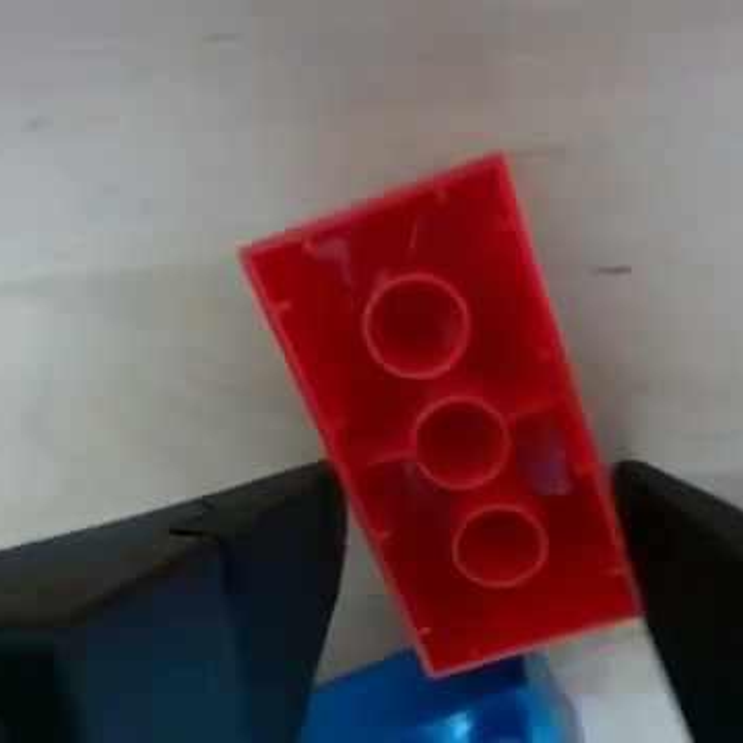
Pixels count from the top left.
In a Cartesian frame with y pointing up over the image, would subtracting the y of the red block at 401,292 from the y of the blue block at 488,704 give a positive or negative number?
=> negative
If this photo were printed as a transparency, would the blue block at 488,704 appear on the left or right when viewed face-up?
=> right
